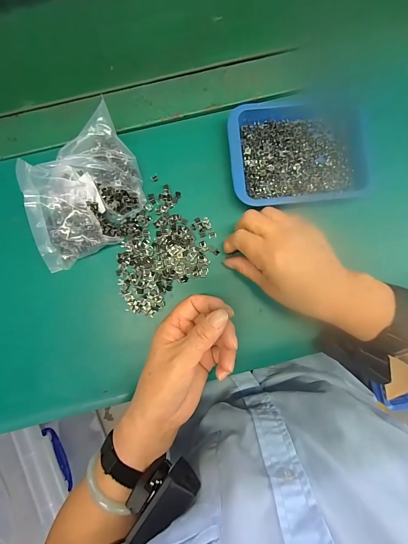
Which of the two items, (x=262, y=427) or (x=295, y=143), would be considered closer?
(x=262, y=427)

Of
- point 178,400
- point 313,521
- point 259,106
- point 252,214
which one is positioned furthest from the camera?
point 259,106

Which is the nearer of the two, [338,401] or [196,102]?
[338,401]

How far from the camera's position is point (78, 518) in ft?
0.824

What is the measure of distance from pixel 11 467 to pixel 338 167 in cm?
88.6

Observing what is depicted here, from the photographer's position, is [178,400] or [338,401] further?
[338,401]

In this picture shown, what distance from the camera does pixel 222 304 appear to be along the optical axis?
253mm

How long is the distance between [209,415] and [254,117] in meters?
0.361

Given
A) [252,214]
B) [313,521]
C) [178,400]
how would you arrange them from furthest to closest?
[252,214] → [178,400] → [313,521]

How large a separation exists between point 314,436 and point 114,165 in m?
0.335

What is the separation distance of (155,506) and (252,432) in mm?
102

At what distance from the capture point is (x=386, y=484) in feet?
0.637

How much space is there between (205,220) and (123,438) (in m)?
0.230

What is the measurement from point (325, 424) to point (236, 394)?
140mm

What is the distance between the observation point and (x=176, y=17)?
0.359 metres

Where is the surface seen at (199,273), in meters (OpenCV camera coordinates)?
(-0.006, 0.002, 0.303)

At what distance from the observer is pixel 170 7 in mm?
362

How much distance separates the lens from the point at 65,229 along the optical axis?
0.277 m

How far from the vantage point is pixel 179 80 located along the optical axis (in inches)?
12.76

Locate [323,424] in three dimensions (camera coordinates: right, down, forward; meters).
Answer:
(0.113, 0.145, 0.255)

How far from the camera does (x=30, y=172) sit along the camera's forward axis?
0.231 metres

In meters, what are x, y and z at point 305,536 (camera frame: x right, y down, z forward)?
(0.063, 0.165, 0.168)

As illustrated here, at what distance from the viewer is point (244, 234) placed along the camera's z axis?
25.9cm
